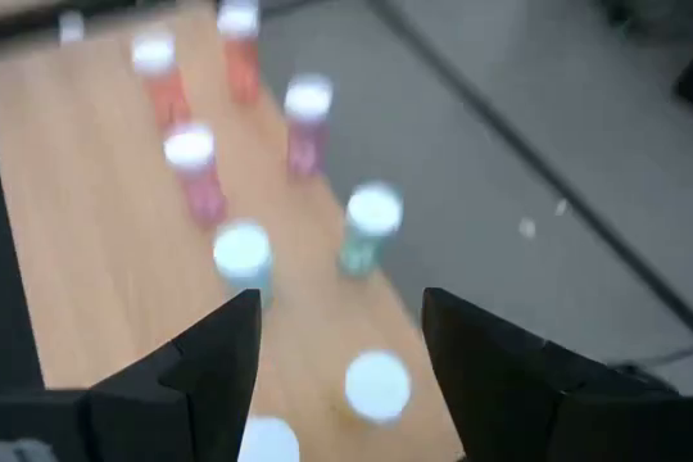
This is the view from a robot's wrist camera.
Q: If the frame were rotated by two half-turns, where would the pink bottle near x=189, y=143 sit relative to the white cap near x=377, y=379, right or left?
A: Left.
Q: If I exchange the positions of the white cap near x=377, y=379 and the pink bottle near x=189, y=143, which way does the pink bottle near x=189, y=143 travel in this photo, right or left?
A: Right.
